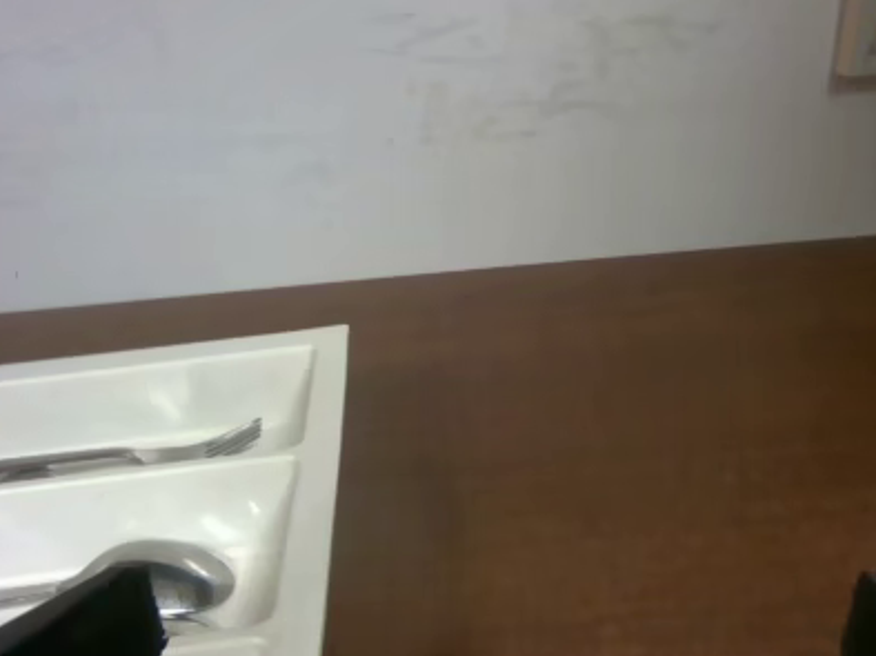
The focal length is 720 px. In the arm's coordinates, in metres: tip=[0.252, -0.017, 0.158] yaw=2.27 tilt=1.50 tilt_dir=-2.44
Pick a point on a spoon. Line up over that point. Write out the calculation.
Spoon: at (192, 577)
Spot straight below the gripper: below the picture
Gap right in the picture ≈ -0.145 m
Gap up in the picture ≈ 0.163 m
Picture right, in the arm's axes = (cos(yaw), sin(yaw)) = (cos(2.27), sin(2.27)) = (-0.644, 0.765)
Picture up, in the arm's axes = (-sin(yaw), cos(yaw)) = (-0.765, -0.644)
Move = gap right * picture right + gap up * picture up = -0.145 * (-0.644, 0.765) + 0.163 * (-0.765, -0.644) = (-0.031, -0.216) m
New position = tip + move = (0.252, -0.017) + (-0.031, -0.216) = (0.221, -0.233) m
Distance to move = sqrt((-0.031)^2 + (-0.216)^2) = 0.218 m
Lined up before moving (within 0.02 m)? 0.218 >= 0.02, so no
